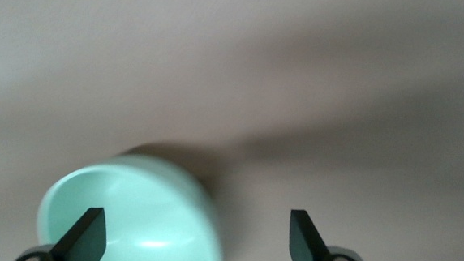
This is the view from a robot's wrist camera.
Left or right of the claw is the green bowl seen at (163, 251)?
left
I'd like the distance from the camera to the green bowl seen at (163, 251). Use cm. Leave out the unit.
25.9
Where does the green bowl seen at (163, 251) lie vertically with respect to the gripper's line of approach, according to the wrist camera in cm? Leave out the unit. Use signs: + is up.
-7.5
